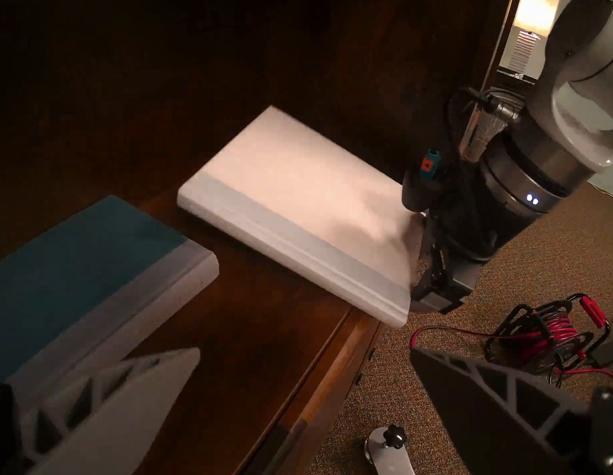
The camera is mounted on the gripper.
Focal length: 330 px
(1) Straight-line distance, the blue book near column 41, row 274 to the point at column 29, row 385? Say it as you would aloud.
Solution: Eleven centimetres
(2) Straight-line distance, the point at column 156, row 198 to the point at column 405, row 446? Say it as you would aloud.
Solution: Ninety-five centimetres
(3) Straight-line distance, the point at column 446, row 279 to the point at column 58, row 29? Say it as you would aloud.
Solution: Forty centimetres
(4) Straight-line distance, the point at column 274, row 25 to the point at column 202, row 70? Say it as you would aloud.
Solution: Fourteen centimetres
